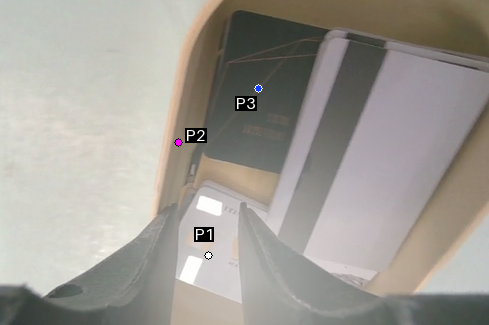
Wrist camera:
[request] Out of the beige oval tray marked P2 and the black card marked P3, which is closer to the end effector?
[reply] The beige oval tray
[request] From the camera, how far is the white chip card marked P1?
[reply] 17.3 centimeters
